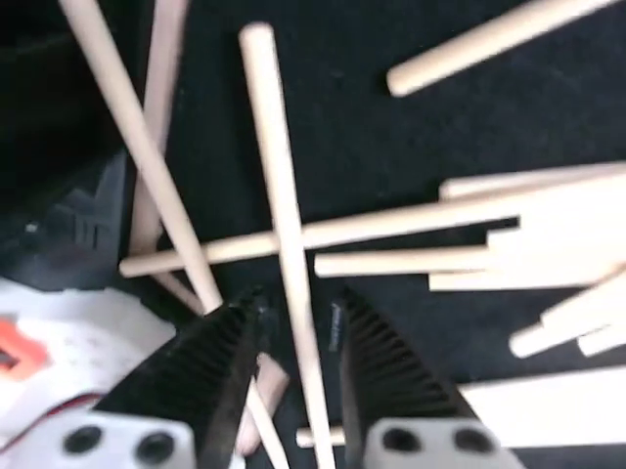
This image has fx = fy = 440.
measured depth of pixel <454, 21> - 3.5 inches
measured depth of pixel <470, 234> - 4.5 inches
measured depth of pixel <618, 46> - 3.4 inches
